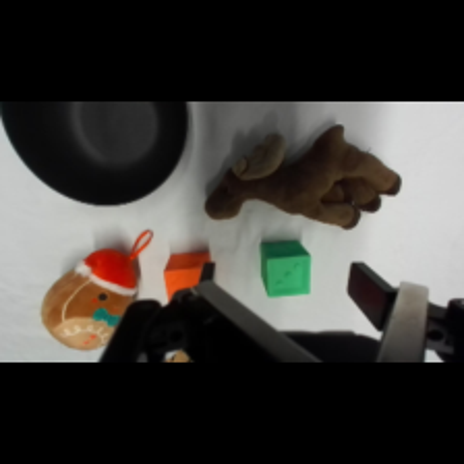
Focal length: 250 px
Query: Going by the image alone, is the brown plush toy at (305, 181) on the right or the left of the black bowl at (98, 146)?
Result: right
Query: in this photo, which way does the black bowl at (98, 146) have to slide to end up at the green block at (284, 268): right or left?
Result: right
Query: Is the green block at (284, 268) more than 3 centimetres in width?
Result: yep
